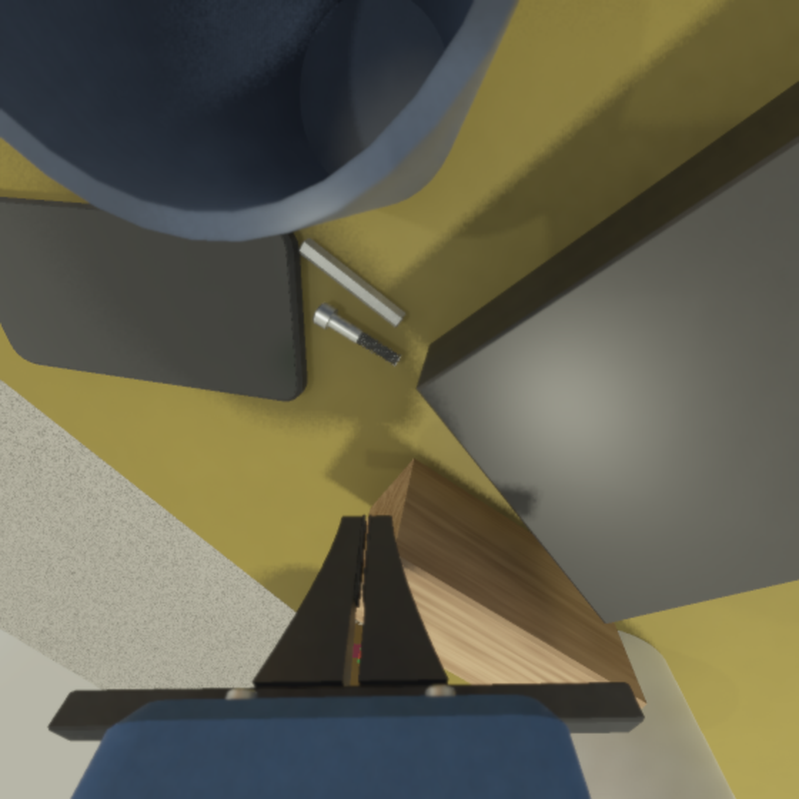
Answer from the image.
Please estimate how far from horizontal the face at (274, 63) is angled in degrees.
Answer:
approximately 82 deg
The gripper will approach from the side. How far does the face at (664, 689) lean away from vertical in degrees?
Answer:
approximately 1 deg
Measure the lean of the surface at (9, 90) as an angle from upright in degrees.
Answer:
approximately 8 deg
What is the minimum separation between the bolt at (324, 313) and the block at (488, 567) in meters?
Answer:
approximately 0.047m
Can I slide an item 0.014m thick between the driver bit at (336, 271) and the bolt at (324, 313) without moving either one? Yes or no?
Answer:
no
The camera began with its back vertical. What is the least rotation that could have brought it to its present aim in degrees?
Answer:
approximately 62 deg
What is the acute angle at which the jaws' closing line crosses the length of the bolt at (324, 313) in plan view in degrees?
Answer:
approximately 31 deg
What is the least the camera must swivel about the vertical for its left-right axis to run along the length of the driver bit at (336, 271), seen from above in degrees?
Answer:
approximately 36 deg
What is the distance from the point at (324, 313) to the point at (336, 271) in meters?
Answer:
approximately 0.015m
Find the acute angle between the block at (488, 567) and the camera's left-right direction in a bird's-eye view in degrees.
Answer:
approximately 33 deg
